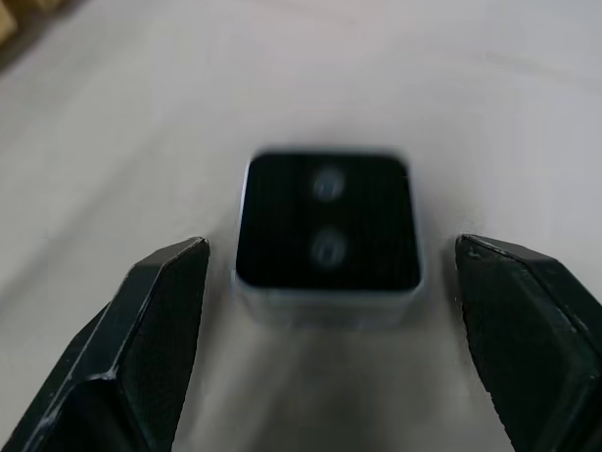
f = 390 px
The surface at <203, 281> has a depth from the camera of 9.8 centimeters.
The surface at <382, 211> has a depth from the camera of 9.0 centimeters.
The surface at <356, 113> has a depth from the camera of 13.0 centimeters.
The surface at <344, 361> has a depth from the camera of 9.0 centimeters.
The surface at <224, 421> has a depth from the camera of 8.3 centimeters.
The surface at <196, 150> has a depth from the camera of 12.2 centimeters.
